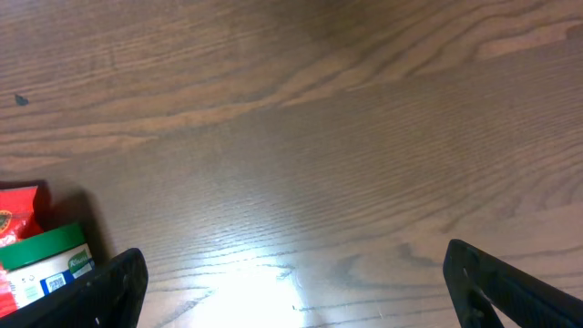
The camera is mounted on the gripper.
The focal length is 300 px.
Need the left-right offset of the red snack packet at 19,226 wrt the fingertips.
282 mm left.
what's the side-to-side gap from the fingers to the green-lidded jar
227 mm left, roughly.
How far away along the pointing direction is the red snack packet at 19,226 from the gripper fingertips?
Still 176 mm.
How far back from the lens is the green-lidded jar?
275 mm from the camera.
